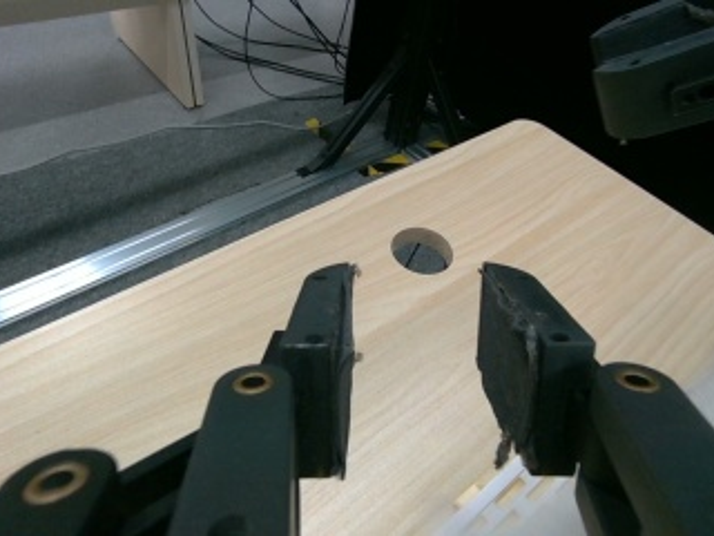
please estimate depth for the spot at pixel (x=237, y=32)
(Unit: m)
About 1.836 m.
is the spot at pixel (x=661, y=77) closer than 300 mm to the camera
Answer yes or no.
yes
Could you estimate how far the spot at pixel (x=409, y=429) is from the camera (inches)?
Approximately 11.2 in.
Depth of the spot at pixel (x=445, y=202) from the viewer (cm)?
42.1 cm from the camera.
